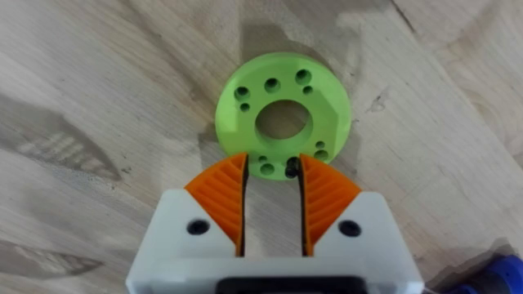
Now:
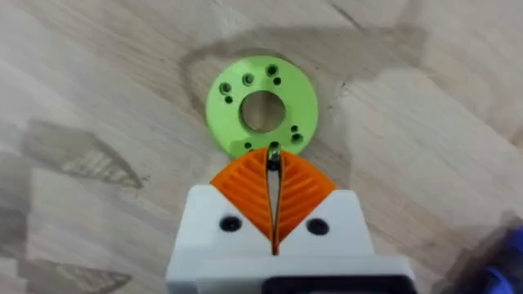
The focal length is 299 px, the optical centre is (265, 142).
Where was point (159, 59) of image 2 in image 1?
[155, 32]
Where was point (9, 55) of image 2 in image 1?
out of view
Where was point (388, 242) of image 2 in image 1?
hidden
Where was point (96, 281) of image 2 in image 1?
[61, 263]
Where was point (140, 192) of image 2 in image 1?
[119, 184]
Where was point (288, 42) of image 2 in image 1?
[326, 38]
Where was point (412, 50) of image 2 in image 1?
[465, 69]
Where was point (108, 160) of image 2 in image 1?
[79, 146]
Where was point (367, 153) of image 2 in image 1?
[382, 175]
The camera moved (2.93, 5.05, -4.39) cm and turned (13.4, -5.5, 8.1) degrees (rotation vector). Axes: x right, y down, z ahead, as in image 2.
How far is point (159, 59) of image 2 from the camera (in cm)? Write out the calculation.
In image 1: (155, 32)
Lens distortion: small
Without the rotation = (155, 32) rotated by (-13.4, 5.5, -8.1) degrees = (183, 121)
Shift in y = 121 − 59 = 62 px
Pixels from centre = 121 − 142 = -21 px
Depth = (focal length × move down − pixels from centre × move ahead) / shift = (299 × 5.05 − (-21) × (-4.39)) / 62 = (1509.95 − 92.19) / 62 = 1417.76 / 62 = 22.9 cm
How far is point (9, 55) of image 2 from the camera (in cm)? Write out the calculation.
In image 1: out of view, so can't triangulate
Depth by eye ≈ 21.9 cm
